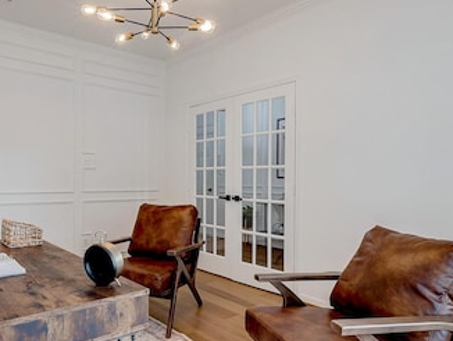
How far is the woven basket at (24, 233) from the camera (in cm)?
212.1
